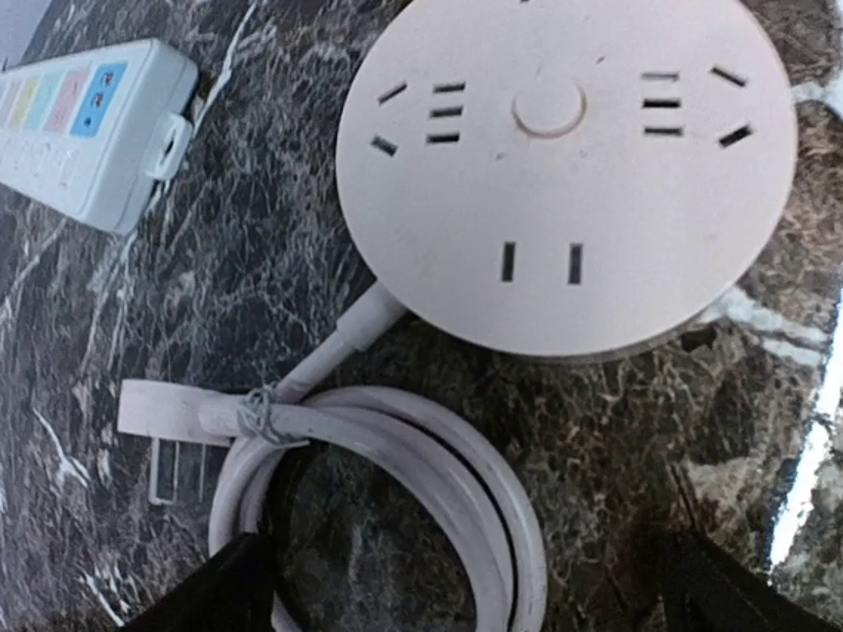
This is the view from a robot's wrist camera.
Input: In order to align with the power strip located at (93, 128), should the arm translate left or right?
(a) left
(b) right
Output: (a)
Input: How much distance separates the camera from the power strip located at (93, 128)?
(a) 161 mm
(b) 226 mm
Output: (a)
Input: Using the camera on the wrist, should the hand be nudged up or down to point right at the power strip located at (93, 128)?
(a) up
(b) down
Output: (a)
